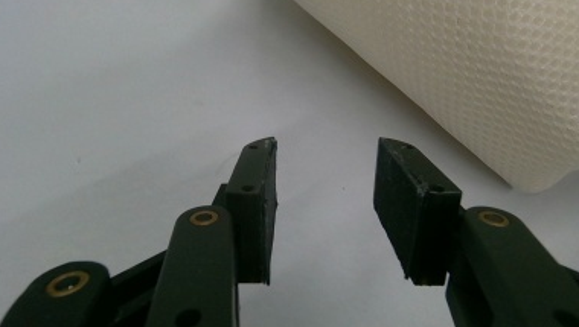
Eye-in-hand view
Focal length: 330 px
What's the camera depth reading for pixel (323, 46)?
Around 19.4 cm
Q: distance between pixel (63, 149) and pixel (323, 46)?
Around 14.4 cm
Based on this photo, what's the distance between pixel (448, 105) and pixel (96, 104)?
Around 16.8 cm
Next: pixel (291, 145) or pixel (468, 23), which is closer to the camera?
Pixel (468, 23)
